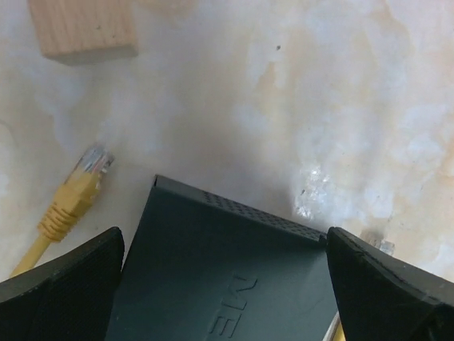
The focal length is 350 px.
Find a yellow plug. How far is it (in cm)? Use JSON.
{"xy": [79, 188], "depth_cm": 14.1}
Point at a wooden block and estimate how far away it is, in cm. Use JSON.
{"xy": [84, 28], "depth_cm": 11.3}
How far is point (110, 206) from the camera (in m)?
0.16
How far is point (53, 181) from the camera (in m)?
0.15
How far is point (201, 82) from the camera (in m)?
0.15
